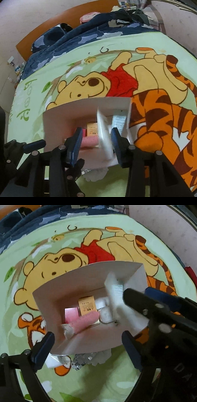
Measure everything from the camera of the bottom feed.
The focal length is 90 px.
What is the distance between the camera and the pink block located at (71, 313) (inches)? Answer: 9.3 inches.
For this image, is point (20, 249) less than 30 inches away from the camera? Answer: Yes.
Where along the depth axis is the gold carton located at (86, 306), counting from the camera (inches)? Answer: 10.0 inches.
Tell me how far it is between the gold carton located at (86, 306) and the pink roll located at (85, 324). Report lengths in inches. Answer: 2.0 inches.
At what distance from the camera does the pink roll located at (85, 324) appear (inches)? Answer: 9.0 inches.
